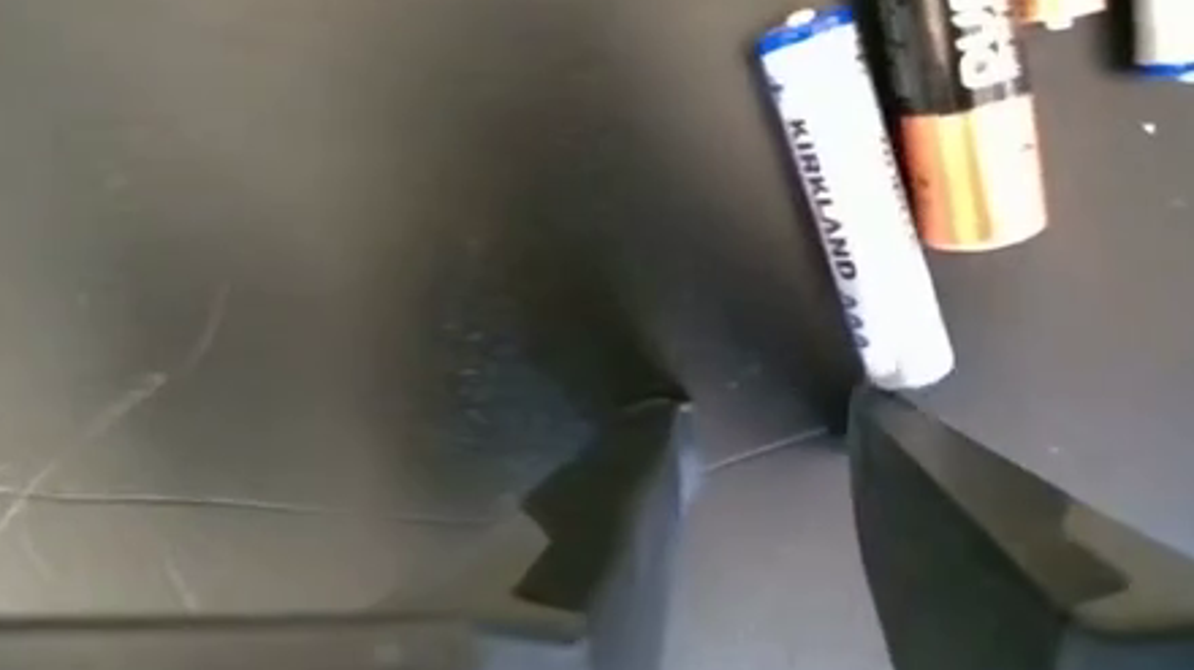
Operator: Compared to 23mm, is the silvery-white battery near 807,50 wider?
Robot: Nope
